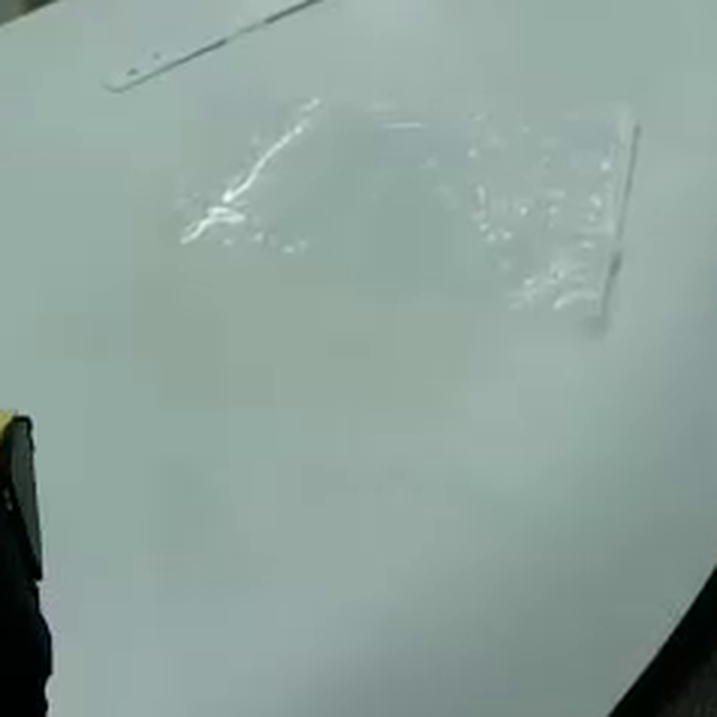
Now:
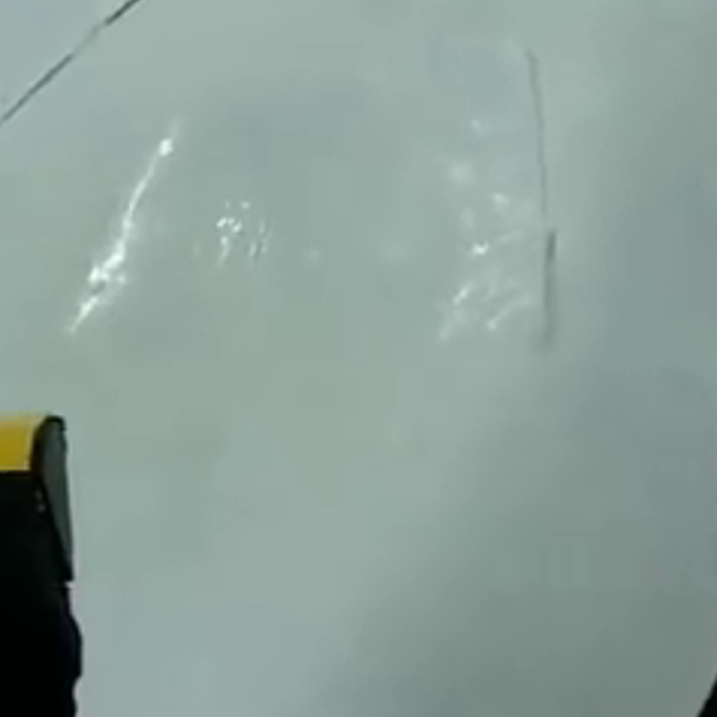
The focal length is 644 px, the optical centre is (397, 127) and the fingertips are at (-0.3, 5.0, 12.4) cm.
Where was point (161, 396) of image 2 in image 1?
[223, 336]
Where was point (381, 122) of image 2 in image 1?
[486, 155]
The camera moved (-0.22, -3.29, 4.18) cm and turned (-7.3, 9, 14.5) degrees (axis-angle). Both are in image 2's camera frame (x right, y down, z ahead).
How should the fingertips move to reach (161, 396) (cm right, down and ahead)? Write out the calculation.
Match in image 1: (223, 336)
Lens distortion: too large to triangulate
Depth by eye ≈ 23.7 cm
Right of the camera ≈ -9.8 cm
Down from the camera ≈ 11.1 cm
Offset = (right, down, depth) - fingertips = (-9.8, 11.1, 23.7) - (-0.3, 5.0, 12.4) = (-9.5, 6.1, 11.3) cm
Between the fingers? no
